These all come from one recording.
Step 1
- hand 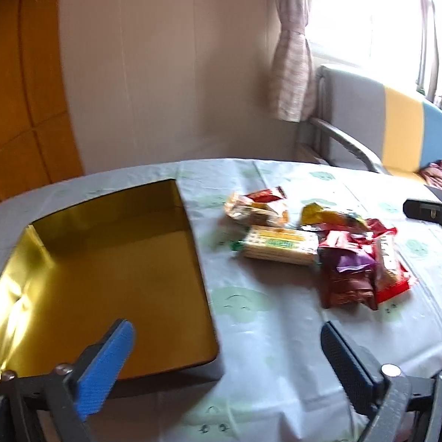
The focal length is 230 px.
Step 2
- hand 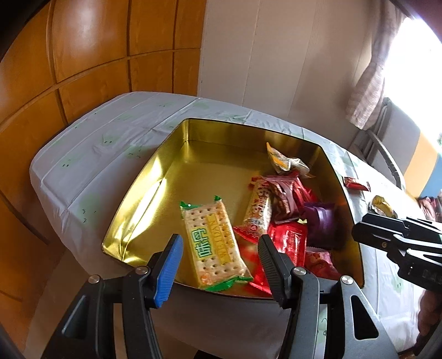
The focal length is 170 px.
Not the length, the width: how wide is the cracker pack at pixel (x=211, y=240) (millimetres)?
49
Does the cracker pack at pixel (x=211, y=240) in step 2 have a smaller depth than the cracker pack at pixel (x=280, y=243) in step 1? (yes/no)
Yes.
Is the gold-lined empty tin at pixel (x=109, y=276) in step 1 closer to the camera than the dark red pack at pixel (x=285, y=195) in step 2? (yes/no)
No.
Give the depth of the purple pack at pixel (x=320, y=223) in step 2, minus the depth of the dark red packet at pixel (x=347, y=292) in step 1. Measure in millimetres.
-29
